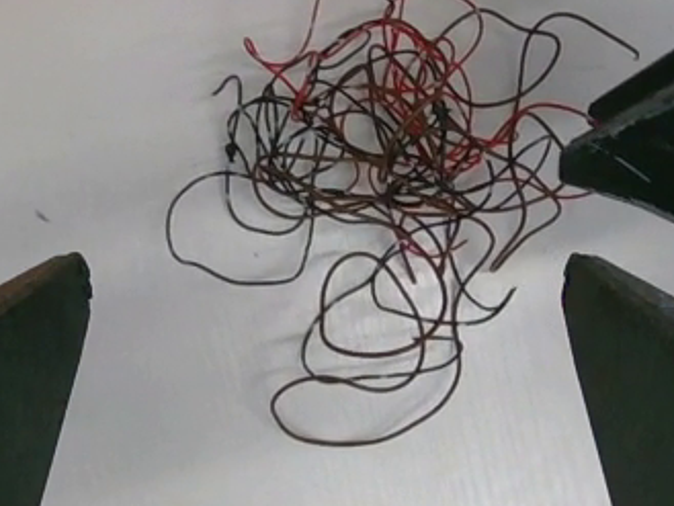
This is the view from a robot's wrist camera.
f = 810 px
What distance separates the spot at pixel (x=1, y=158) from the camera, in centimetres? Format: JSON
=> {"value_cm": 33.0}
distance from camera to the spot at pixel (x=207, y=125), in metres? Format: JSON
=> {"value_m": 0.342}
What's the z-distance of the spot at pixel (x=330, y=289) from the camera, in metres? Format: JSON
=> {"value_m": 0.348}
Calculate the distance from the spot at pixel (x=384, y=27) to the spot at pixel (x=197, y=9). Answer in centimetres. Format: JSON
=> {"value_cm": 8.3}
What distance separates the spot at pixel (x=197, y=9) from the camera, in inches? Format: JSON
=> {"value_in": 13.5}
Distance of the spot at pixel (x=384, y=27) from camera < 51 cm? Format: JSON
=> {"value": true}
